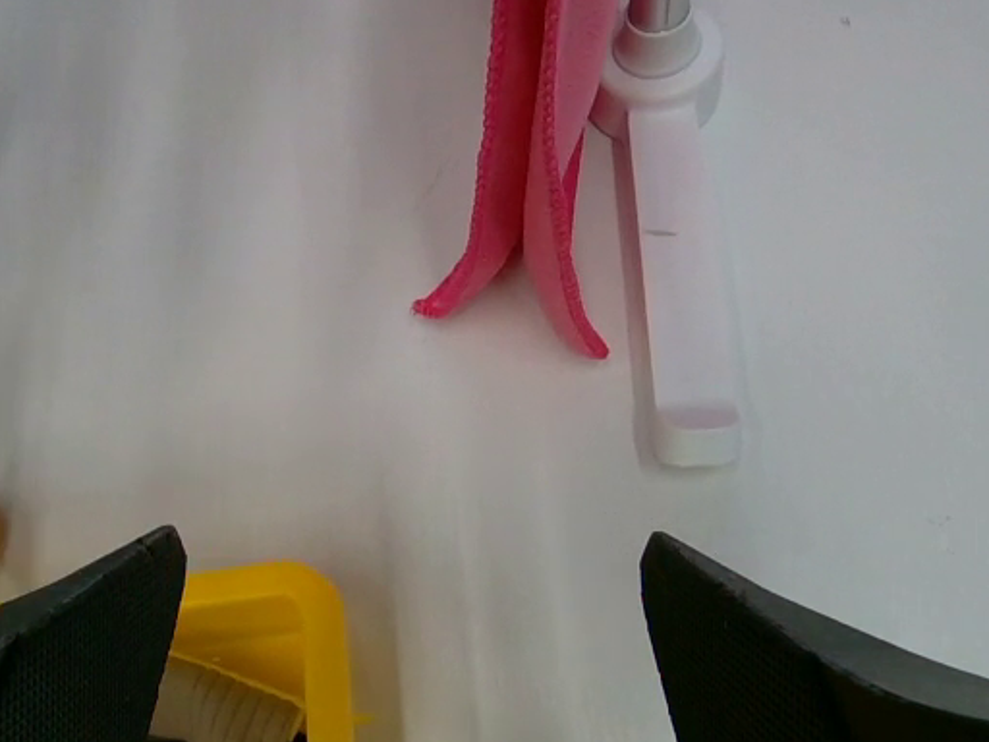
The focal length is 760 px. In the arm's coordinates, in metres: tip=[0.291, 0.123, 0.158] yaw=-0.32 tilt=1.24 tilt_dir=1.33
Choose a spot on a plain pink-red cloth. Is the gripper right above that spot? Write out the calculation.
Plain pink-red cloth: pixel (547, 41)
Going straight down, the gripper lands at: (501, 643)
Error right in the image ≈ 0.033 m
Error up in the image ≈ 0.122 m
Image right, in the arm's axes = (cos(yaw), sin(yaw)) = (cos(-0.32), sin(-0.32)) = (0.949, -0.315)
Image up, in the arm's axes = (-sin(yaw), cos(yaw)) = (0.315, 0.949)
Move = error right · image right + error up · image up = 0.033 · (0.949, -0.315) + 0.122 · (0.315, 0.949) = (0.070, 0.105) m
Target = tip + move = (0.291, 0.123) + (0.070, 0.105) = (0.361, 0.228) m
Length of the move = √(0.070² + 0.105²) = 0.126 m
Lined up (within 0.02 m)? 0.126 ≥ 0.02, so no
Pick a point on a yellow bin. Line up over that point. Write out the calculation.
Yellow bin: pixel (263, 625)
Going straight down, the gripper lands at: (501, 643)
Error right in the image ≈ -0.081 m
Error up in the image ≈ 0.005 m
Image right, in the arm's axes = (cos(yaw), sin(yaw)) = (cos(-0.32), sin(-0.32)) = (0.949, -0.315)
Image up, in the arm's axes = (-sin(yaw), cos(yaw)) = (0.315, 0.949)
Move = error right · image right + error up · image up = -0.081 · (0.949, -0.315) + 0.005 · (0.315, 0.949) = (-0.075, 0.030) m
Target = tip + move = (0.291, 0.123) + (-0.075, 0.030) = (0.216, 0.153) m
Length of the move = √((-0.075)² + 0.030²) = 0.081 m
Lined up to begin with (within 0.02 m)? 0.081 ≥ 0.02, so no
